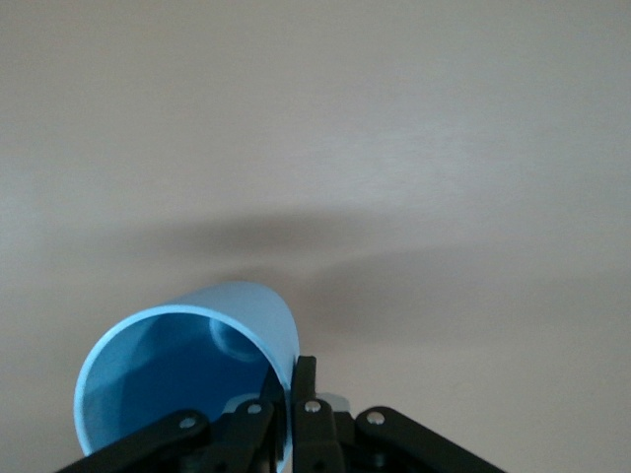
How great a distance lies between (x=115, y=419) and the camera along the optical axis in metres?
0.151

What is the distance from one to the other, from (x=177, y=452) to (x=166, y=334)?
99mm

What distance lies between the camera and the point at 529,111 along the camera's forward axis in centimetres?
26.8

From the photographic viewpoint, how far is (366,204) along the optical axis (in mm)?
276

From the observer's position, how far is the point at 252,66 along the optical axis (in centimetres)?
26.9

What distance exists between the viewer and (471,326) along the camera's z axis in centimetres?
28.4

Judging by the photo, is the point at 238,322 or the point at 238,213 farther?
the point at 238,213

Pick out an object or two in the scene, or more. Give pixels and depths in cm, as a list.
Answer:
- pinched cup (198, 366): 21.0 cm

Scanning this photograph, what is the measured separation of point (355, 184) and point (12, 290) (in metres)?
0.271

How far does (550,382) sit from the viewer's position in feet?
0.939

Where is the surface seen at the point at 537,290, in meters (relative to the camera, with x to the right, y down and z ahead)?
(0.162, 0.039, 0.280)

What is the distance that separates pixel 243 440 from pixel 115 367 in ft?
0.273

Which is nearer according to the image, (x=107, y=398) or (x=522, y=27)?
(x=107, y=398)

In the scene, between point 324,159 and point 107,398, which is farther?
point 324,159

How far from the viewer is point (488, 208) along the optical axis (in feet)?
0.902

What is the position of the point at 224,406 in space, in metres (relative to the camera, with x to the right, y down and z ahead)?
(-0.049, 0.088, 0.199)

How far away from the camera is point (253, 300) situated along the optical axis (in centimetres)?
20.8

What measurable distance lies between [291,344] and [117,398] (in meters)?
0.077
